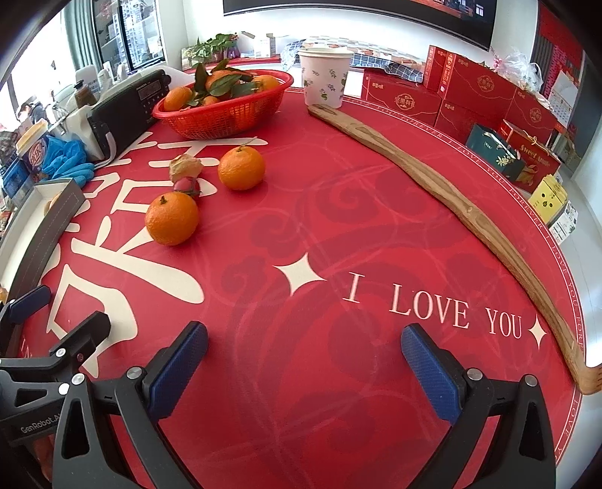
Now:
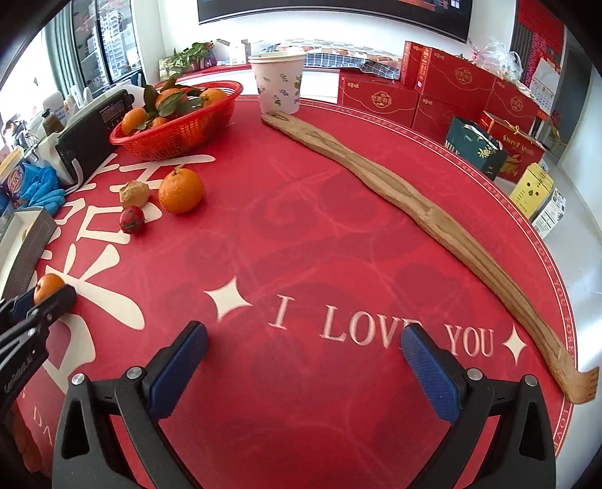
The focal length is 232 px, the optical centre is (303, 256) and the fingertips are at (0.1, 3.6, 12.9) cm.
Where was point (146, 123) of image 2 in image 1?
[196, 100]
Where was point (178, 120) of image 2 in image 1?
[233, 101]
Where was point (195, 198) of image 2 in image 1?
[257, 176]
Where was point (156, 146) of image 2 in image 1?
[206, 124]
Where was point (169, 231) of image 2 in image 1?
[227, 206]
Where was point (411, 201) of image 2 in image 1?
[455, 199]
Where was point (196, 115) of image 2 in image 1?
[251, 99]
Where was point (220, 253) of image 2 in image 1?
[288, 230]
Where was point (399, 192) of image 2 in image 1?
[444, 190]
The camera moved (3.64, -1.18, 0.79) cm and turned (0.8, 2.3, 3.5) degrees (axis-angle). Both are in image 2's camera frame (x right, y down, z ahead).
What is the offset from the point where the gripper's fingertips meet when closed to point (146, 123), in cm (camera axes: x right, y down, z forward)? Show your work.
Match in image 1: (196, 100)
Lens distortion: too large to triangulate
Depth ~ 17.0 cm
Right of the camera ~ -16.3 cm
Down from the camera ~ -13.9 cm
From the fingertips = (right, down, depth) - fingertips = (-16.3, -13.9, 17.0) - (0.1, 3.6, 12.9) = (-16.4, -17.5, 4.1) cm
Would the fingertips close on that exact spot? no
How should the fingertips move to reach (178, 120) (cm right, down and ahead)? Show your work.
Match in image 1: (233, 101)
Lens distortion: too large to triangulate
Depth ~ 16.0 cm
Right of the camera ~ -11.1 cm
Down from the camera ~ -12.2 cm
From the fingertips = (right, down, depth) - fingertips = (-11.1, -12.2, 16.0) - (0.1, 3.6, 12.9) = (-11.2, -15.8, 3.1) cm
Would the fingertips close on that exact spot? no
